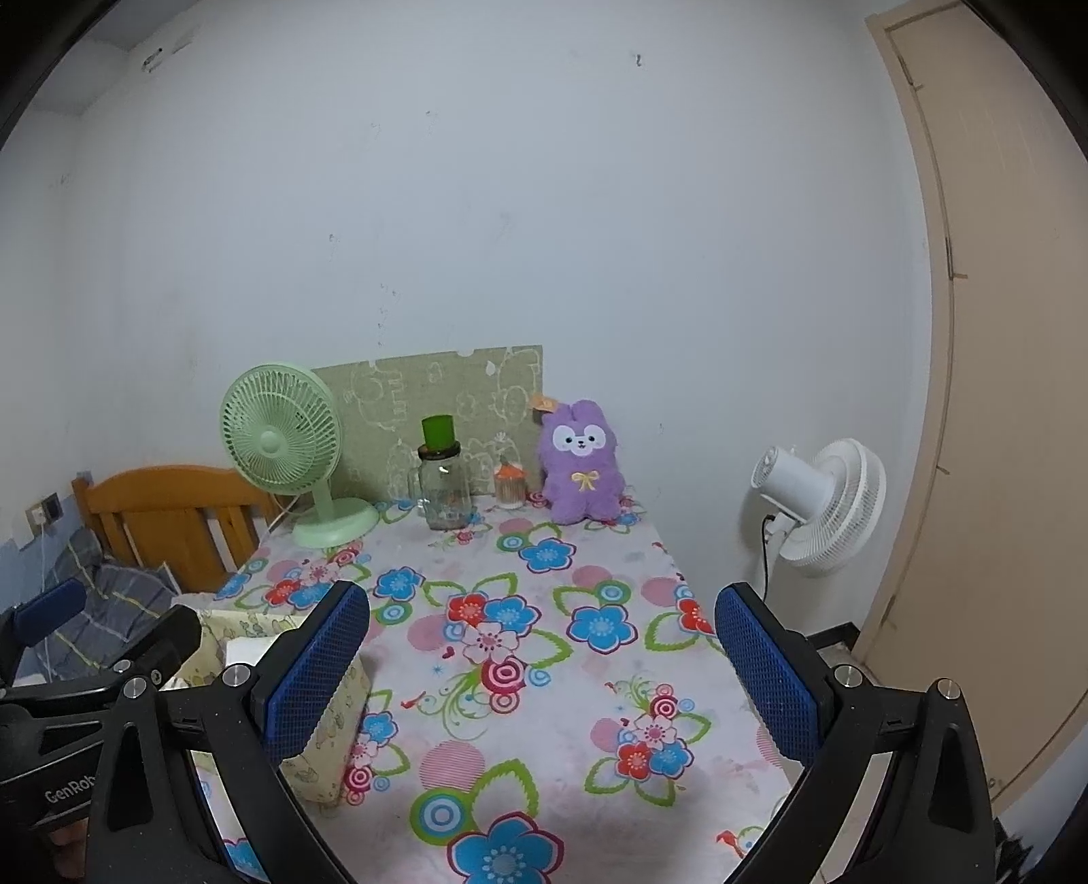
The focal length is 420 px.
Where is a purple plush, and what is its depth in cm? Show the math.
Position in the image: (583, 483)
Edges: (543, 467), (615, 458)
Apparent size = √((615 - 543)² + (467 - 458)²) = 73 px
True size ≈ 12.4 cm
Distance = focal length · true size / apparent size = 420 · 12.4 / 73 = 71.3 cm
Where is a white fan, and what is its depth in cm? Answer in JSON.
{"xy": [829, 502], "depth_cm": 65.6}
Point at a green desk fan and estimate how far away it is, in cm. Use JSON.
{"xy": [281, 431], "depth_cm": 53.5}
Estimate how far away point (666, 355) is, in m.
0.764
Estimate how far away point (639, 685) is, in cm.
37.0
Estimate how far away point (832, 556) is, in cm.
61.0
